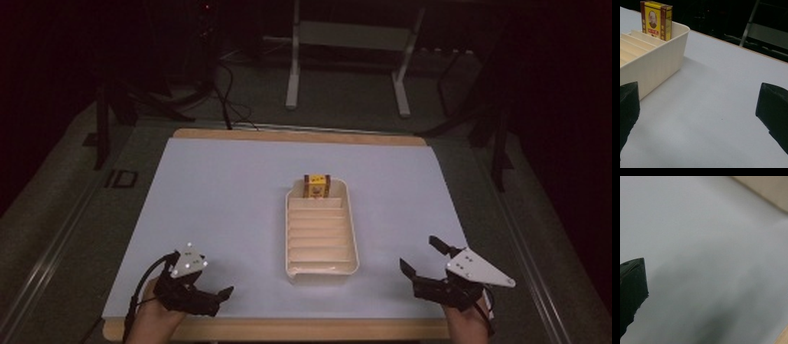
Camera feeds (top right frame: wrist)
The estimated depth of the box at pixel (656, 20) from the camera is 29.2 centimeters.
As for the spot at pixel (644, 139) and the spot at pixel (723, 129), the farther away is the spot at pixel (723, 129).
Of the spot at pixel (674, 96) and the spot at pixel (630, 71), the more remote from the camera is the spot at pixel (674, 96).
